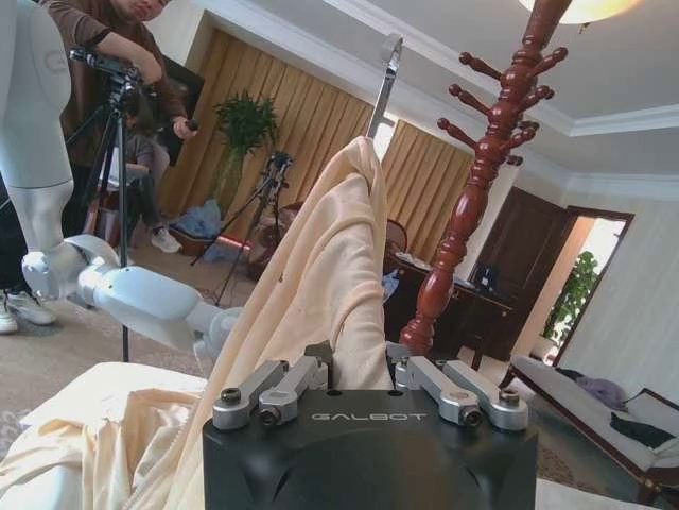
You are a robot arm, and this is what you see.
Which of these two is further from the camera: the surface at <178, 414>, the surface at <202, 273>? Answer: The more distant is the surface at <202, 273>.
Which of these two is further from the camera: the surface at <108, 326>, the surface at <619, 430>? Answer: The more distant is the surface at <619, 430>.
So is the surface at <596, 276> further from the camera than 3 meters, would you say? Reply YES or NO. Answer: YES.
